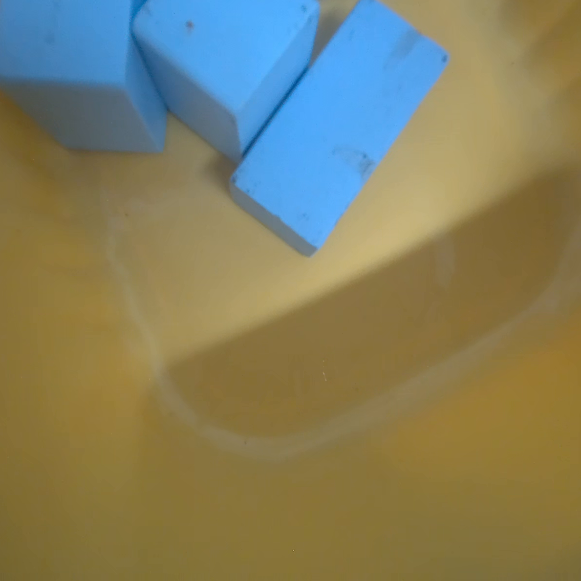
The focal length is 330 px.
Query: If a laser pointer's dot moved from the light-blue block seen at x=317, y=152 to the blue brick seen at x=225, y=48 on a screen displaying this picture, would it travel left or right?
Result: Left
Query: Pushing the light-blue block seen at x=317, y=152 away from the blue brick seen at x=225, y=48: right or left, camera view?
Result: Right
